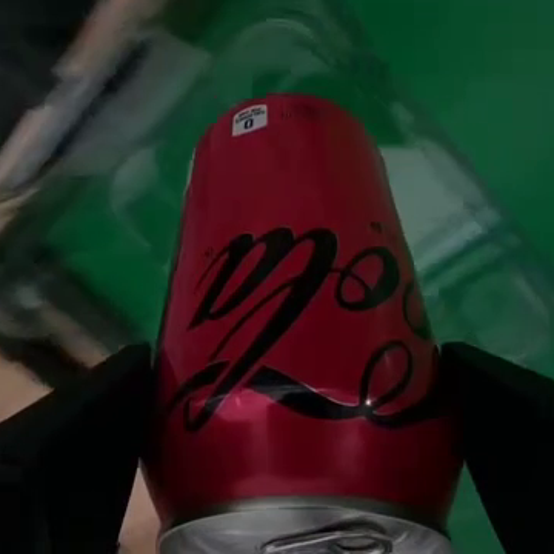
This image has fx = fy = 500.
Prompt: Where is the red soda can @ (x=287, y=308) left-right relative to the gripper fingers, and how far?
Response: 0.1 inches left

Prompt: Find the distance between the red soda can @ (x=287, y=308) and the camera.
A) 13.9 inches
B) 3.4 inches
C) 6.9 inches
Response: B

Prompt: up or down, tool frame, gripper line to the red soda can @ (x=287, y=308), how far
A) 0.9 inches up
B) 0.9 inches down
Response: A

